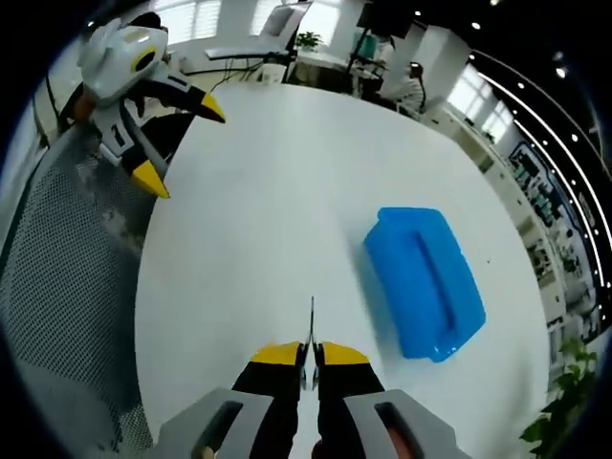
depth of the point at <359, 360>
(in centimetres) Reply in plain English.
It's about 8.2 cm away.

How much more distant from the viewpoint is the point at <302, 125> than the point at <414, 319>, in centimetres? Reply in plain English.
19.7 cm.

please estimate depth for the point at <201, 113>
(in centimetres) Reply in plain English.
It's about 18.4 cm away.

When you look at this photo, can you tell me which of the two, the point at <303, 95> or the point at <259, 273>, is positioned farther away from the camera that took it? Reply in plain English.
The point at <303, 95> sits farther back.

Say how far the point at <303, 95> is from the point at <201, 113>. (in centimetres) Reply in plain English.
I get 42.9 cm.

Report the point-to-point distance between the point at <238, 400> and the point at <414, 319>. (in centimetres) Reply in plain English.
About 17.4 cm apart.

What's the depth of the point at <238, 400> in this frame, in centimetres? Reply in plain English.
I'd say 4.9 cm.

